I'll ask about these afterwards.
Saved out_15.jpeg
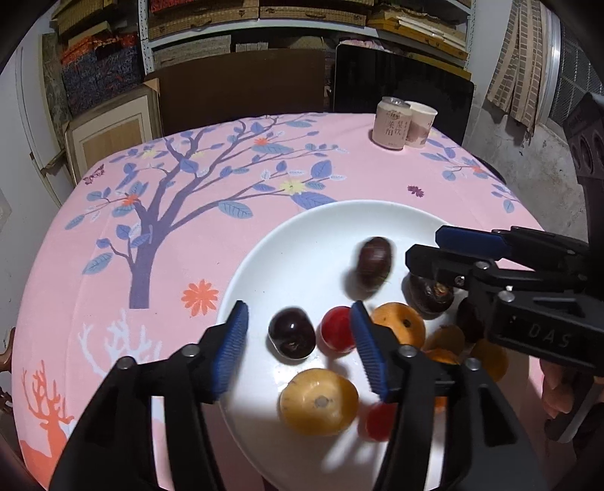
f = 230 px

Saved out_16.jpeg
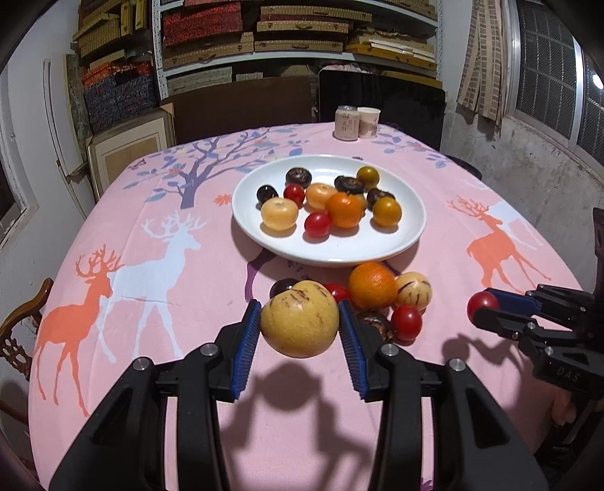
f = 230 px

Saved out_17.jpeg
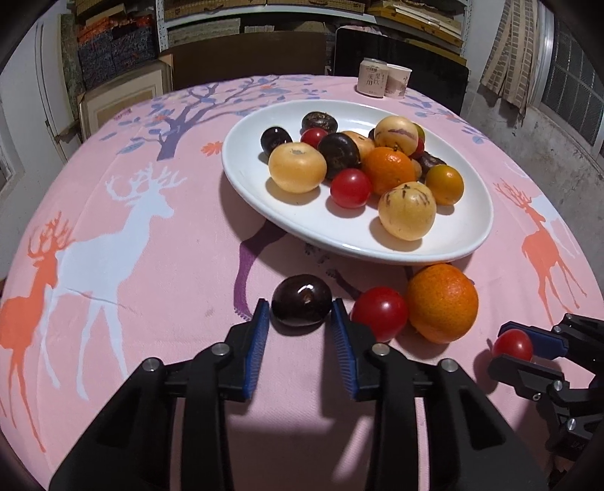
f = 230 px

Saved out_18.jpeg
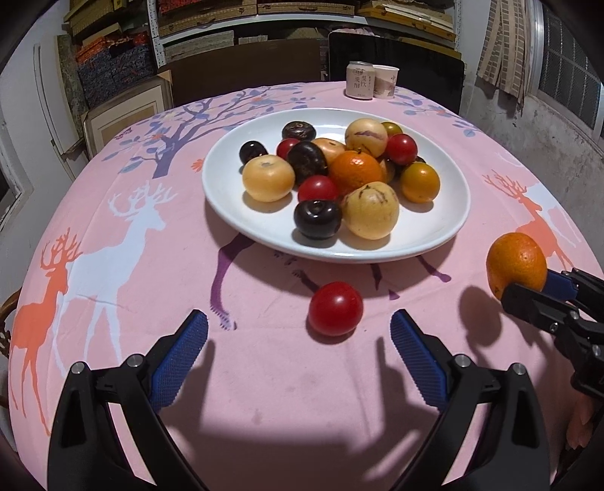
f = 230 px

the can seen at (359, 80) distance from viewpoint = 40 cm
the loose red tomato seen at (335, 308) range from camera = 12 cm
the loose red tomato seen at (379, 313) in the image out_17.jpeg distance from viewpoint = 10 cm
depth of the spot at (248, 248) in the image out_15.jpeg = 22 cm
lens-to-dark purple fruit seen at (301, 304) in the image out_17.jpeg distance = 11 cm
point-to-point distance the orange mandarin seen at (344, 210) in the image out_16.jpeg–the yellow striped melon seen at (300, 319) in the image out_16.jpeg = 18 cm
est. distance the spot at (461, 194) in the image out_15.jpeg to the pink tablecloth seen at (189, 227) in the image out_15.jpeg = 39 cm
